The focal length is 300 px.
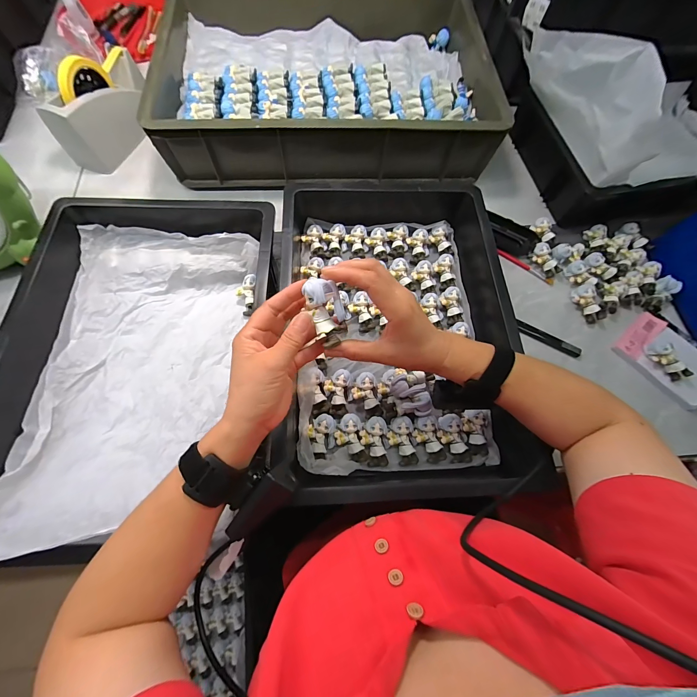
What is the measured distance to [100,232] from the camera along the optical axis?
0.436 metres

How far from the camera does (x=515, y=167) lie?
566 millimetres

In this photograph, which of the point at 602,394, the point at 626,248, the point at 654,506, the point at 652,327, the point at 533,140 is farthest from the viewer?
the point at 533,140

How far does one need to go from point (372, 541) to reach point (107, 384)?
1.304ft

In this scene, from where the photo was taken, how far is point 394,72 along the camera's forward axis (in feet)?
1.915

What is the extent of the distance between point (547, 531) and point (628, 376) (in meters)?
0.291

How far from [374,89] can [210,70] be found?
29.9 centimetres

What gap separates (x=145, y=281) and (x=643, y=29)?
2.968ft

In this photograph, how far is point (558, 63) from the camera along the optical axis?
452 millimetres

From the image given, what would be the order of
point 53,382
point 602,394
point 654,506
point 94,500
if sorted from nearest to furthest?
1. point 654,506
2. point 602,394
3. point 94,500
4. point 53,382

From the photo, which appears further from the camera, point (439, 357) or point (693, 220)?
point (693, 220)

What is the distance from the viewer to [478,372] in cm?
29.6

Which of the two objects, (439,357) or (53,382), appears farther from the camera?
(53,382)

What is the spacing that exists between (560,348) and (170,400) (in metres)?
0.559

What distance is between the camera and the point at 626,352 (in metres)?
0.422

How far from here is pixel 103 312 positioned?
16.84 inches

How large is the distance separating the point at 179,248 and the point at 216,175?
0.162 meters

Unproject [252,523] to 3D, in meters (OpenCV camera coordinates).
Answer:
(-0.088, 0.160, 0.271)

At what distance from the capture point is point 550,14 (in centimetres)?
46.1

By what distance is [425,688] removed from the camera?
18.1cm

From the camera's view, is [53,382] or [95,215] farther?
[95,215]

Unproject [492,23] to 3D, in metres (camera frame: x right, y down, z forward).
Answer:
(0.309, -0.701, 0.642)

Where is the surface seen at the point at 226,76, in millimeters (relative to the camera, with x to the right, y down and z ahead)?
(-218, -485, 531)
